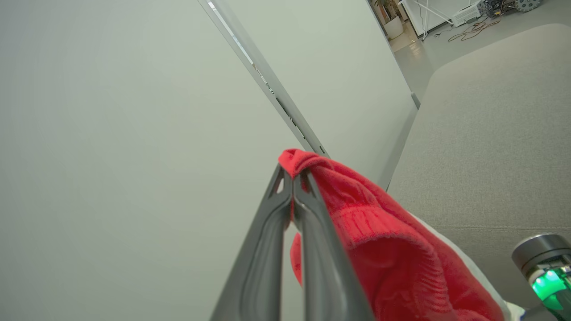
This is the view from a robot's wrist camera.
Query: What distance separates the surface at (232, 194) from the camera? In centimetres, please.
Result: The camera is 59.2 cm from the surface at (232, 194).
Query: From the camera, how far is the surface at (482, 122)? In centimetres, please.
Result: It's 60.2 cm away.
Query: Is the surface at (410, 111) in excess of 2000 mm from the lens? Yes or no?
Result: no
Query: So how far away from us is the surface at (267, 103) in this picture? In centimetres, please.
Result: Approximately 71.5 cm.
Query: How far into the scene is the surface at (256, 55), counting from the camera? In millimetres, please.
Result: Maybe 715 mm.
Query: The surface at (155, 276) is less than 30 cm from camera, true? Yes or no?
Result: no
